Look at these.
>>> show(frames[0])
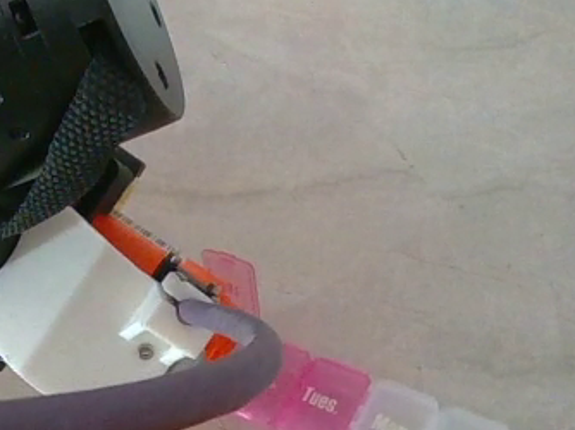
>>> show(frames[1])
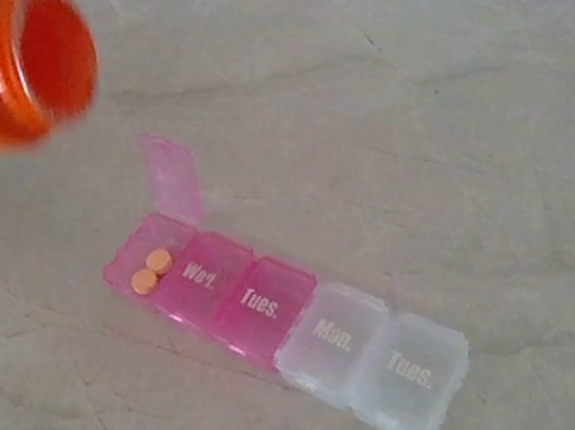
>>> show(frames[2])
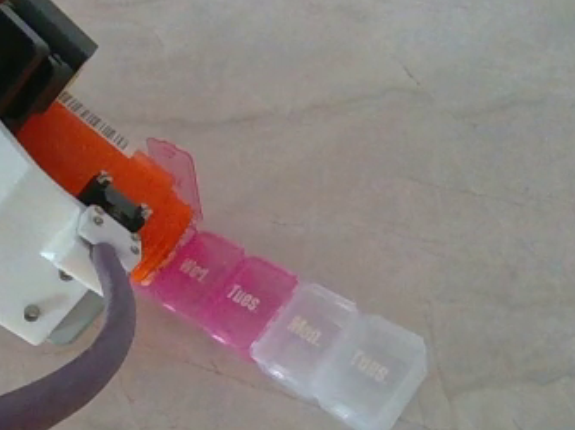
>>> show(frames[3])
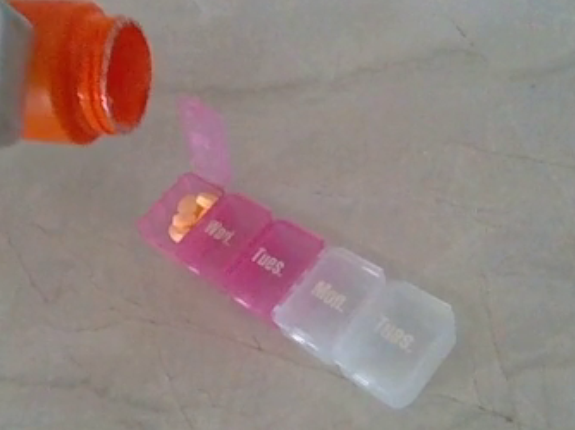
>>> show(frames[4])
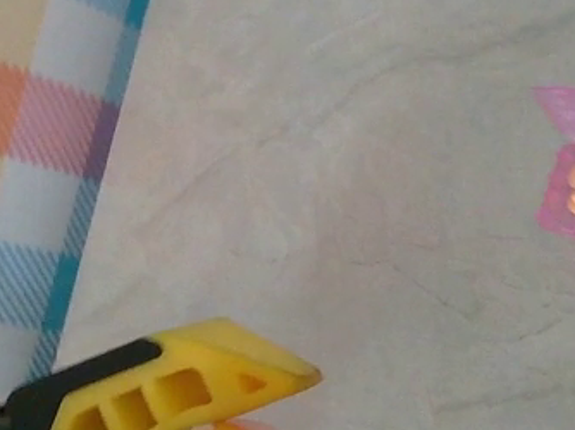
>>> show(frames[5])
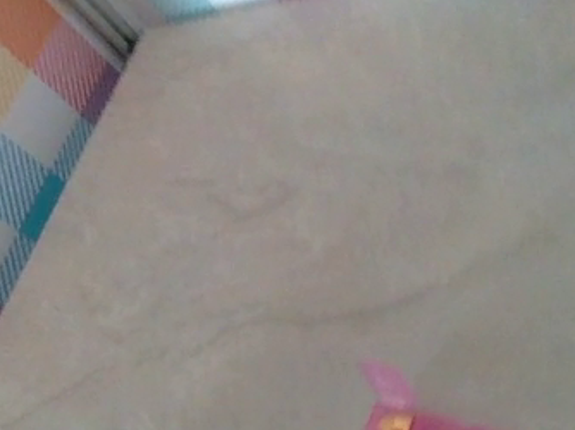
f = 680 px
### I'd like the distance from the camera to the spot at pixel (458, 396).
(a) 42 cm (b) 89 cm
(a)

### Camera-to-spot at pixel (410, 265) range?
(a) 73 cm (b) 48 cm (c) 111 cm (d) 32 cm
(b)

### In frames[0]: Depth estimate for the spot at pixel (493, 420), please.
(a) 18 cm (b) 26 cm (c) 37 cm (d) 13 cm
(b)

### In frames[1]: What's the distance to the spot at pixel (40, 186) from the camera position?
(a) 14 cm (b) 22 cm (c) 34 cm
(c)

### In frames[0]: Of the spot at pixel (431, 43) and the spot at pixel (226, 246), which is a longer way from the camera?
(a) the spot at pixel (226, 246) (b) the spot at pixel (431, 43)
(b)

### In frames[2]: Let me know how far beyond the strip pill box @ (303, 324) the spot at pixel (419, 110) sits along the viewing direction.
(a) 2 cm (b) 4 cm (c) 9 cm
(c)

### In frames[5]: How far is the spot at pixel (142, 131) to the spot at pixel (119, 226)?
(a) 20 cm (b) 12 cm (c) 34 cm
(b)

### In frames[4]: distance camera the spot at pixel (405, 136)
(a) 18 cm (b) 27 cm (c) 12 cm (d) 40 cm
(d)

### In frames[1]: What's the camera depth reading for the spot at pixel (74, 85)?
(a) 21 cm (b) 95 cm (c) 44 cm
(a)

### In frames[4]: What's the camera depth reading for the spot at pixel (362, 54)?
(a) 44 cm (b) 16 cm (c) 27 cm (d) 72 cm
(a)

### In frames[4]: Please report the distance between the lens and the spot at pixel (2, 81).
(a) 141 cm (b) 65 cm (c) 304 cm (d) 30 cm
(b)

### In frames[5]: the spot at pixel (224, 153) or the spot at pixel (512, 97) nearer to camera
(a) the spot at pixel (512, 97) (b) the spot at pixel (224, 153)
(a)

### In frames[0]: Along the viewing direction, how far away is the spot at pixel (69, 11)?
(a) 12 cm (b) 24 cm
(a)

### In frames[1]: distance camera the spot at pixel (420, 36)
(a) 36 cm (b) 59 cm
(a)

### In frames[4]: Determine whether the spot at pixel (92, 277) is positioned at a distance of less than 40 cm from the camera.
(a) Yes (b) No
(b)

